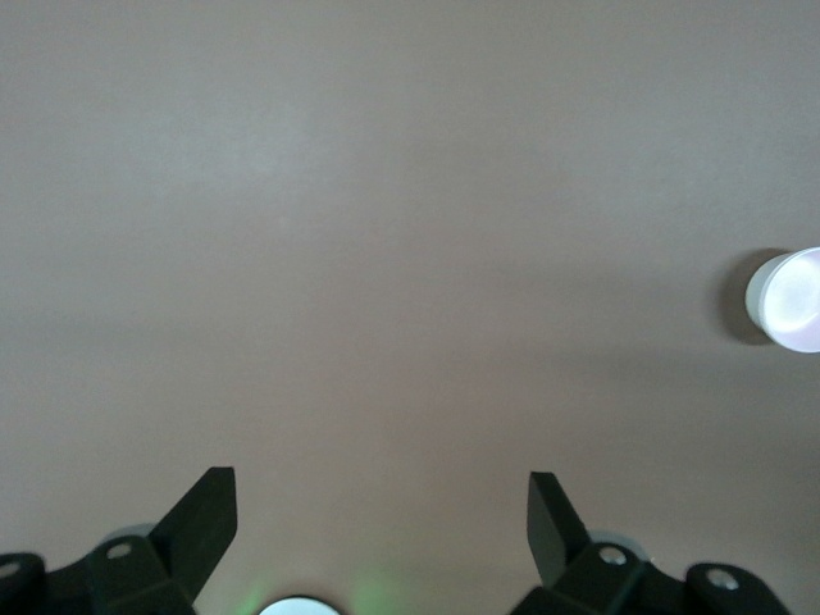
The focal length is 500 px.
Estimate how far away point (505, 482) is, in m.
0.657
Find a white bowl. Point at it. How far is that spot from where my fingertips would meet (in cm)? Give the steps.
Where the fingertips would meet: pixel (382, 500), depth ≈ 16.4 cm
White bowl: pixel (784, 288), depth ≈ 57.5 cm
Ahead = object depth - fingertip depth = 57.5 - 16.4 = 41.1 cm
Right of the fingertips ≈ 44.4 cm
Down from the fingertips ≈ -9.0 cm
Total distance = sqrt(ahead^2 + right^2 + down^2) = sqrt(41.1^2 + 44.4^2 + (-9.0)^2) = 61.2 cm
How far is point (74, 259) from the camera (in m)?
0.608
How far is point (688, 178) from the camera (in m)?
0.573
